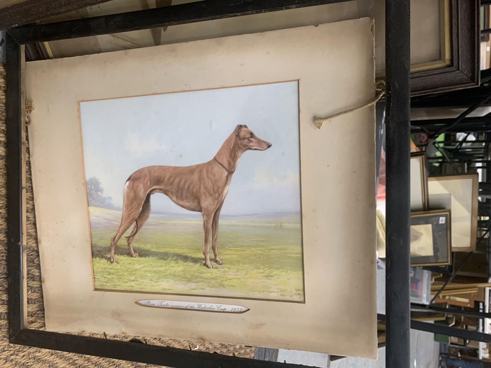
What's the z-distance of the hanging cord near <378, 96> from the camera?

Around 16.4 inches.

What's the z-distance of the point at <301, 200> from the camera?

Around 17.4 inches.

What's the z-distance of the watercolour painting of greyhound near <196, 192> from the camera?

Around 18.9 inches.

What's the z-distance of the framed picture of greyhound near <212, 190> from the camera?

Around 18.6 inches.

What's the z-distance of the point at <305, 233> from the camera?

Around 17.4 inches.

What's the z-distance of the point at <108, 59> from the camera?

Around 19.0 inches.

